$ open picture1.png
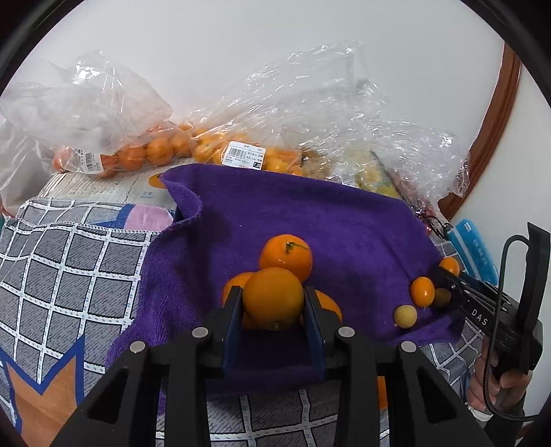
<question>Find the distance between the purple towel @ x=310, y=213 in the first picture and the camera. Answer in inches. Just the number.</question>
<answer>10.2</answer>
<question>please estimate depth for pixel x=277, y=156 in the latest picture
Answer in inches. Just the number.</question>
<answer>10.8</answer>
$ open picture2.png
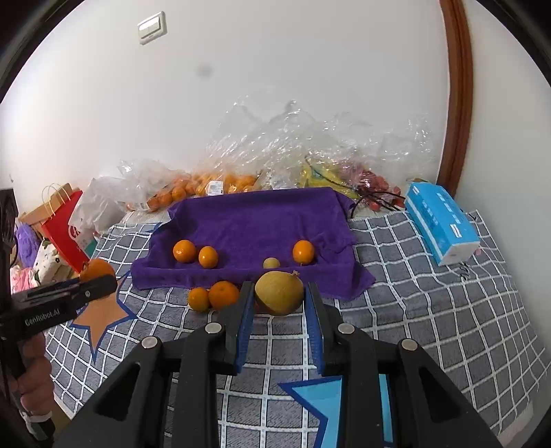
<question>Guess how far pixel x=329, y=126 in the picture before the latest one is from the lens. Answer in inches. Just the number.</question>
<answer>11.4</answer>
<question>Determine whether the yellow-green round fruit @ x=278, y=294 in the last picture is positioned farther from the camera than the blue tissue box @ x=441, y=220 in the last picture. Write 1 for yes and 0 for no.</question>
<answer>0</answer>
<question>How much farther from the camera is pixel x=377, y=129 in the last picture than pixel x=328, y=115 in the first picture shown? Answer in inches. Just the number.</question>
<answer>6.7</answer>
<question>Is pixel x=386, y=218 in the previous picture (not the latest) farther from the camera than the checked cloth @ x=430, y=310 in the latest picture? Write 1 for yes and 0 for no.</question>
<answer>1</answer>
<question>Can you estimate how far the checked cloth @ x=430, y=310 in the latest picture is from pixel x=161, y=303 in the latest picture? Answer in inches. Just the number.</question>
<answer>15.4</answer>
